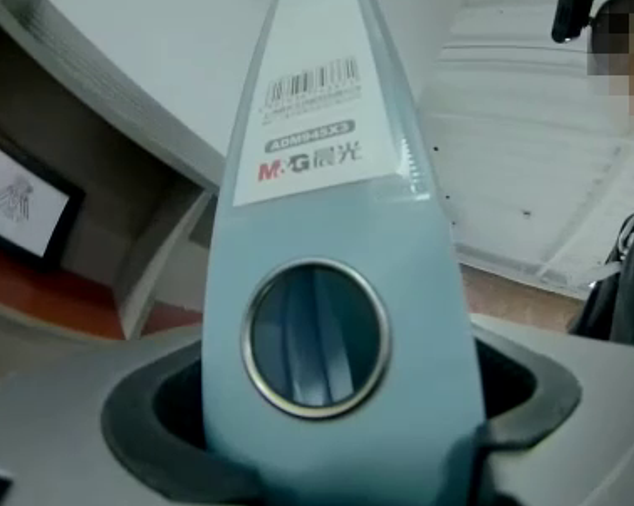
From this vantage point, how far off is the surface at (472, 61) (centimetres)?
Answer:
It's roughly 117.7 cm from the lens.
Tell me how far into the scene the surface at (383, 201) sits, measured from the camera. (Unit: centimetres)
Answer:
It's roughly 7.5 cm from the lens.
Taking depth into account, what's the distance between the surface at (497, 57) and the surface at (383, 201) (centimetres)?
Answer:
About 191.8 cm.
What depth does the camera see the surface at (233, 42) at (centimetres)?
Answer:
Close to 34.7 cm.
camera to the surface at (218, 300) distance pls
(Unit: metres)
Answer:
About 0.085 m.
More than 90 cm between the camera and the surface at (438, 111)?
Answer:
yes
